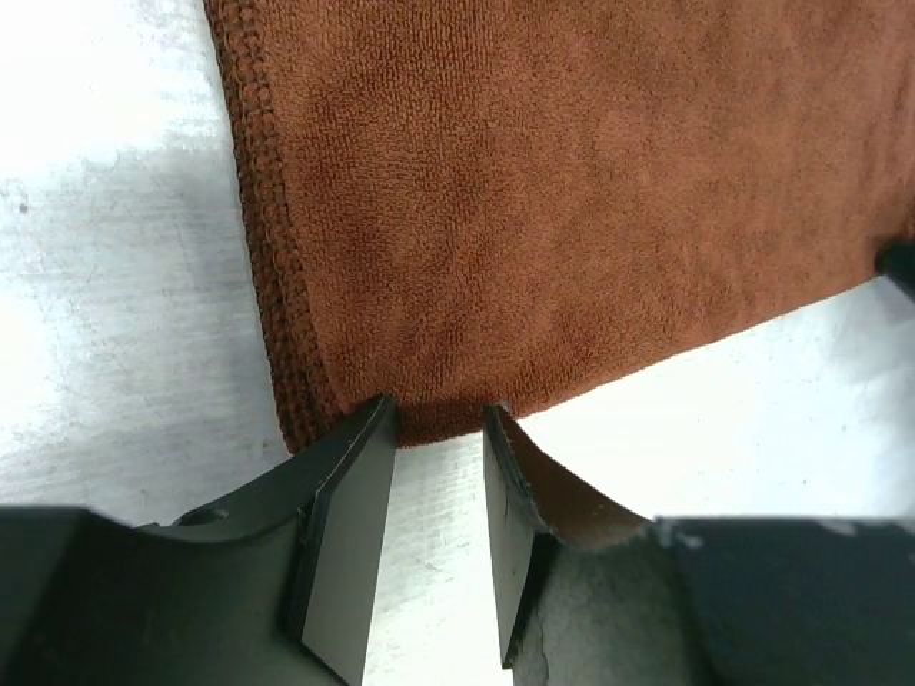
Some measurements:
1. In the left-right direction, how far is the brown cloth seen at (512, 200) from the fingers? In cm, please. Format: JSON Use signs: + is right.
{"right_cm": 2}
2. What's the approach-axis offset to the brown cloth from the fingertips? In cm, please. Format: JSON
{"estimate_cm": 5}
